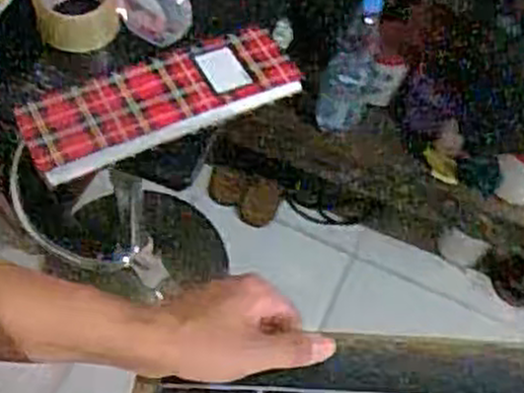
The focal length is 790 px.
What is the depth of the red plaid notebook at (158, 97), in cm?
88.2
